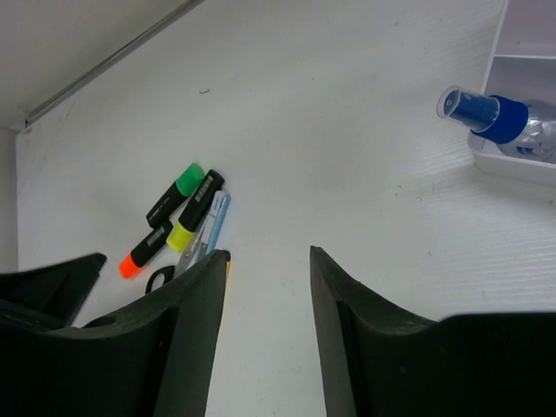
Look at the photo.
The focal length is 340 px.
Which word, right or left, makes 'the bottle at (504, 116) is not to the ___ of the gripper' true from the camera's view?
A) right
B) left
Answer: B)
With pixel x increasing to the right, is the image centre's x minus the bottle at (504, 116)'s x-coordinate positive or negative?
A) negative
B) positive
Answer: A)
